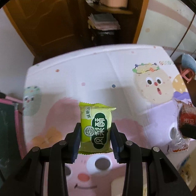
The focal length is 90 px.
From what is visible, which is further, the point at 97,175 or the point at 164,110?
the point at 164,110

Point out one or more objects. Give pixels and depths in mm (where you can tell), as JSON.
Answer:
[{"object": "brown door", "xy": [52, 27]}, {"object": "green snack", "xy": [96, 128], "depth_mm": 108}, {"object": "table", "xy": [110, 72], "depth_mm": 285}]

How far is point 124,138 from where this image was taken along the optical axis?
0.287 ft

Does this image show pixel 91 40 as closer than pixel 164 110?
No

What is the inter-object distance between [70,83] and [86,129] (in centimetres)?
20.1

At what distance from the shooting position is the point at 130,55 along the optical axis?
312 millimetres

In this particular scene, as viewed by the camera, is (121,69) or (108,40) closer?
(121,69)

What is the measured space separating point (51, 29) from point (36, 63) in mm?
564

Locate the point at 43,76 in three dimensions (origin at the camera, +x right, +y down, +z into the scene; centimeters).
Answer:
(-19.5, -8.1, 29.0)

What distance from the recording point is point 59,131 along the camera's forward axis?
22.8 cm

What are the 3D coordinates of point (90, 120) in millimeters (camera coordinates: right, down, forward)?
(-9, 27, 110)

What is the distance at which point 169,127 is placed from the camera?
221mm

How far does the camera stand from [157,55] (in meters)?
0.32

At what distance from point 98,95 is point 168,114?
23.5cm

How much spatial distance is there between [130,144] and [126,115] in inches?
6.74

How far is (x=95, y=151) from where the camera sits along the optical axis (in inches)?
4.04

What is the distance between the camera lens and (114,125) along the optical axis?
112 millimetres

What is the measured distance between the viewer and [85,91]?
26.5cm
